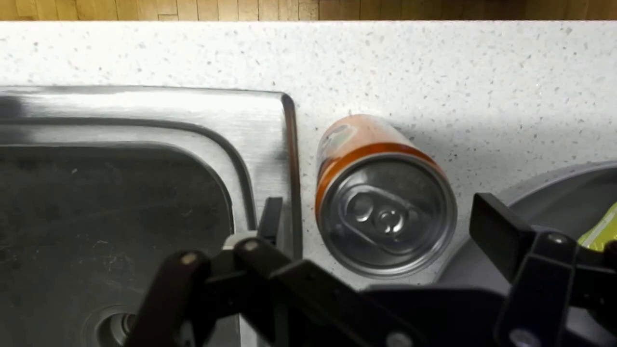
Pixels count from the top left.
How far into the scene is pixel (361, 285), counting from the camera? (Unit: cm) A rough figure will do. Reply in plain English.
Pixel (361, 285) is at a depth of 27 cm.
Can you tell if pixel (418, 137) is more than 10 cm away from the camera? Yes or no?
yes
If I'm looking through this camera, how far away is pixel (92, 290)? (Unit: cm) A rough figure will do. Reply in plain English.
From where the picture was taken, pixel (92, 290) is about 42 cm away.
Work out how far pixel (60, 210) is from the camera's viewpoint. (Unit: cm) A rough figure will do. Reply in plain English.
Relative to the camera, pixel (60, 210) sits at a depth of 39 cm.
